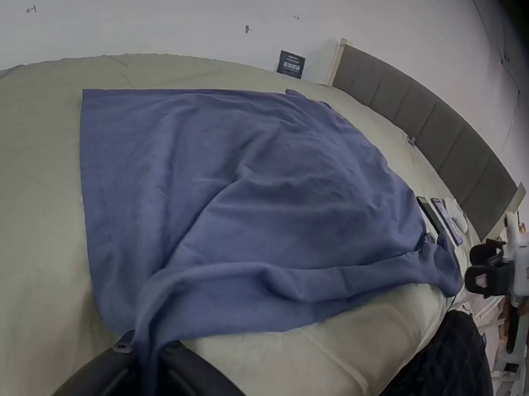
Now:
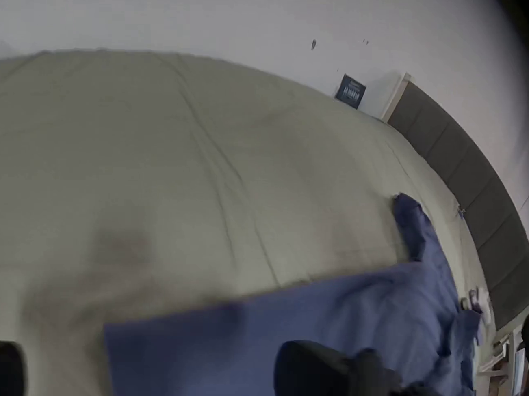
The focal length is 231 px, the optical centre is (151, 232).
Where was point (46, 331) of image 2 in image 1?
[20, 160]
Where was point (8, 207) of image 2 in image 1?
[5, 128]
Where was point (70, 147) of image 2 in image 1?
[42, 103]
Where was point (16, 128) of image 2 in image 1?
[7, 102]
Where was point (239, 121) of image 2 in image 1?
[156, 81]
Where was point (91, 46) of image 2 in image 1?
[58, 56]
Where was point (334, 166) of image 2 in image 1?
hidden
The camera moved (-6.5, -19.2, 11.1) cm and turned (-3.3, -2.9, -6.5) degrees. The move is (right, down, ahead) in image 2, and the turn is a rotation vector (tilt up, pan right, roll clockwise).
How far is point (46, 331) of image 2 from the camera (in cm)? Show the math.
Match in image 1: (20, 160)
Lens distortion: too large to triangulate
Depth by eye ≈ 14.3 cm
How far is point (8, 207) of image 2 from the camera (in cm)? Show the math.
Match in image 1: (5, 128)
Lens distortion: too large to triangulate
Depth by eye ≈ 20.0 cm
